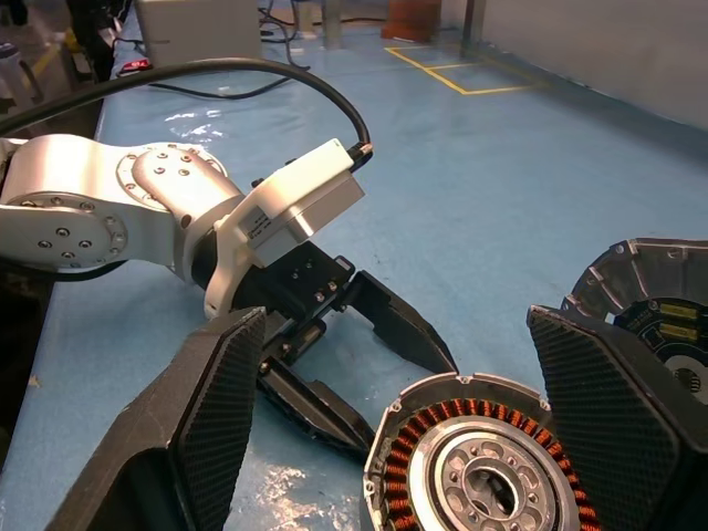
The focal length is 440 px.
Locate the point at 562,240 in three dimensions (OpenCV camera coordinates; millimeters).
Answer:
(167, -22, 343)

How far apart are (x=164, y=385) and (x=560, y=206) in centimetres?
38.6

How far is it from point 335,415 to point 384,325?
0.069 meters

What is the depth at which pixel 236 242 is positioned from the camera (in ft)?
0.623

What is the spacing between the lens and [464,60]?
842 mm

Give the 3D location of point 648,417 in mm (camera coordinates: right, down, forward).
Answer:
(44, 22, 63)

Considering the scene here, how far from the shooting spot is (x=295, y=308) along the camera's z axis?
207 millimetres

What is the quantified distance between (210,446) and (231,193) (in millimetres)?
179

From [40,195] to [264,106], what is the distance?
0.445 m

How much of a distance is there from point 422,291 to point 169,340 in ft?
0.525

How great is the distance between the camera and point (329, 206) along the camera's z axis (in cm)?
17.5

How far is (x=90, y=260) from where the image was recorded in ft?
0.737

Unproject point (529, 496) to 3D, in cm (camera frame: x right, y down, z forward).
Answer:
(6.6, 8.4, 15.9)

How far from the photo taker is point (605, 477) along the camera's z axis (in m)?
0.074

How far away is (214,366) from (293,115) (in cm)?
54.5

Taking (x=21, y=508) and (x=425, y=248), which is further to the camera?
(x=425, y=248)

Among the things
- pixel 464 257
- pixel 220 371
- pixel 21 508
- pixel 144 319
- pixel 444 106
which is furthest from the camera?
pixel 444 106

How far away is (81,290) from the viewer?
0.284 metres

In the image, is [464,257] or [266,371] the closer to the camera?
[266,371]

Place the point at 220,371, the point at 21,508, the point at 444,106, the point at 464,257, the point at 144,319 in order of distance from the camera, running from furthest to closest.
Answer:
the point at 444,106, the point at 464,257, the point at 144,319, the point at 21,508, the point at 220,371

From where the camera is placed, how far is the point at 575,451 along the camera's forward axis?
0.084 m

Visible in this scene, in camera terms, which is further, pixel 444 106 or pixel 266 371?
pixel 444 106

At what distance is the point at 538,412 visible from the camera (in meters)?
0.185
